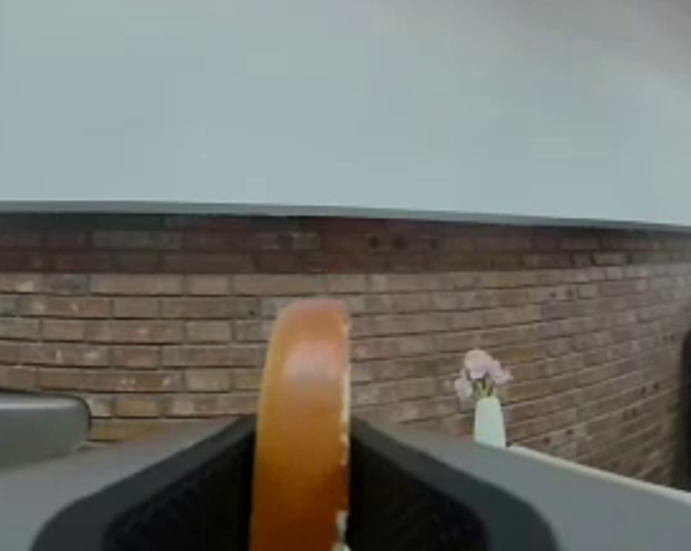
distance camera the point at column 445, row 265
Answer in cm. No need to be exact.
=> Approx. 109 centimeters.
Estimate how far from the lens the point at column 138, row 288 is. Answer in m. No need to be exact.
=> Approx. 0.84 meters.
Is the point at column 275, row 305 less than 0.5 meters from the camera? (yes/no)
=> No.
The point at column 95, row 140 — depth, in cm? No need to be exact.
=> Approx. 72 centimeters.
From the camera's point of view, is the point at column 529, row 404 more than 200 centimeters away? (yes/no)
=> No.
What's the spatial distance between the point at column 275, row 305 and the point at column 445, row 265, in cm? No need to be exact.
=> Approx. 50 centimeters.
